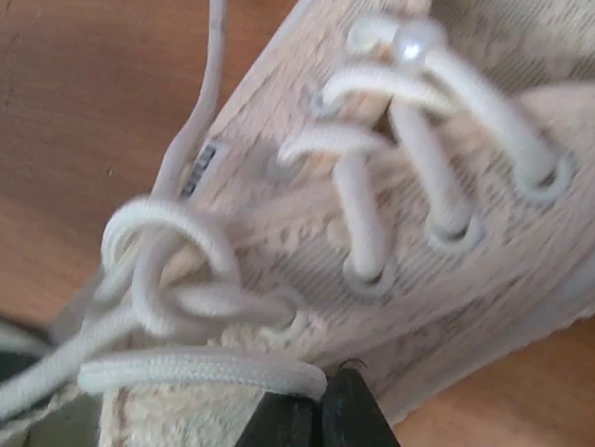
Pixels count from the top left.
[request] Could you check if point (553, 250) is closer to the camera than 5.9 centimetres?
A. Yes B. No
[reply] B. No
